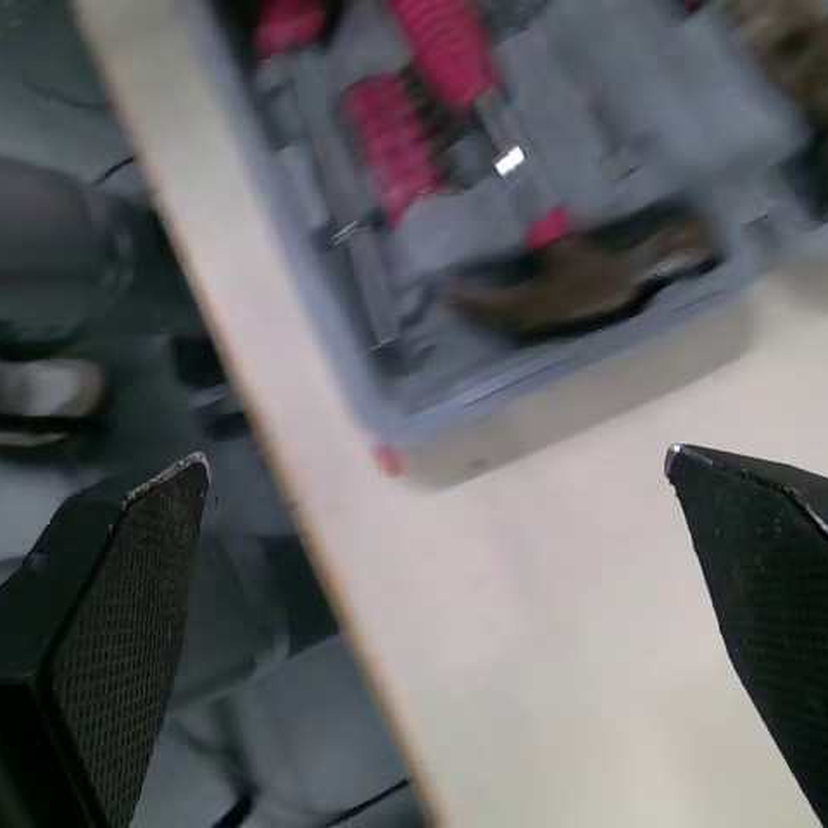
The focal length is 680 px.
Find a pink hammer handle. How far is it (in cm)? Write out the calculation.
Pixel: (444, 33)
Opposite edges: (416, 62), (486, 31)
Apparent size = √((486 - 416)² + (62 - 31)²) = 77 px
Physical size ≈ 2.5 cm
Depth = focal length · physical size / apparent size = 680 · 2.5 / 77 = 22.1 cm
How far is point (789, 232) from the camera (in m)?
0.18
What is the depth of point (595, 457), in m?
0.19
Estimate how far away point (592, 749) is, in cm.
18.2
